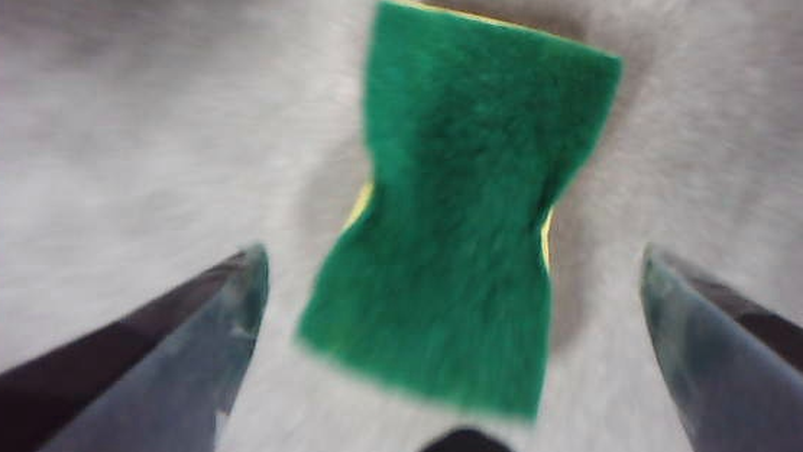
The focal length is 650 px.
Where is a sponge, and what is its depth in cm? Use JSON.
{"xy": [488, 109], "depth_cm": 16.8}
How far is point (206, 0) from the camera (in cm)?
21.1
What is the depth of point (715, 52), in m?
0.198
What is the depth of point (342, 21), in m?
0.207
